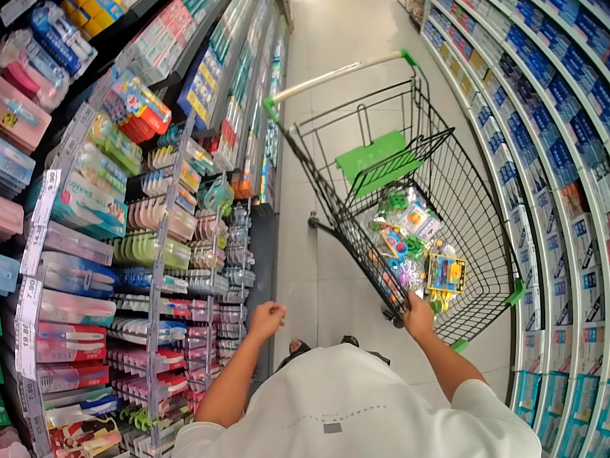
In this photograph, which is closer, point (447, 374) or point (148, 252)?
point (447, 374)

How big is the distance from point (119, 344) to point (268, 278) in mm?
812

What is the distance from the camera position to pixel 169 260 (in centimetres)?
68.5

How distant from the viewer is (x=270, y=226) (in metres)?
1.420

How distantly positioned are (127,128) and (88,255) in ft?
1.051

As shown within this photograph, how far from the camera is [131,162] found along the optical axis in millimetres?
516

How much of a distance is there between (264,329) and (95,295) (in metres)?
0.380

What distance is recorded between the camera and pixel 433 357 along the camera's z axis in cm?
44.9

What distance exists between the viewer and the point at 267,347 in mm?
1188

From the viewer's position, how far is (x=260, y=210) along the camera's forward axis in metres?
1.423

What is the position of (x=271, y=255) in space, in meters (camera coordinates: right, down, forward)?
(-0.182, 0.139, 1.397)

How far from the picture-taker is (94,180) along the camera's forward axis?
1.285 feet

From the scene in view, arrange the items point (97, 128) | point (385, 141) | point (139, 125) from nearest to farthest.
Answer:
1. point (97, 128)
2. point (139, 125)
3. point (385, 141)

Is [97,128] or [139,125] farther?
[139,125]

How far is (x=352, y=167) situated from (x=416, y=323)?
51.7cm

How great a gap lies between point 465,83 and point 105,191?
2.371 meters

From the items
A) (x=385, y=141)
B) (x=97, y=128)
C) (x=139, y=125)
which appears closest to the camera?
(x=97, y=128)

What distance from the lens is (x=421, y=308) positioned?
0.555 metres

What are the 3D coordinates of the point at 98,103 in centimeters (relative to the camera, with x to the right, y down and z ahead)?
(-35.7, -23.5, 32.0)

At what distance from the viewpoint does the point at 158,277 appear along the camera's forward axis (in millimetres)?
504

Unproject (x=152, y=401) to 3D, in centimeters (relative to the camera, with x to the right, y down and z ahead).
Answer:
(-32.9, 36.9, 40.7)

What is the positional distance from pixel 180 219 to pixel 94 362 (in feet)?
1.538
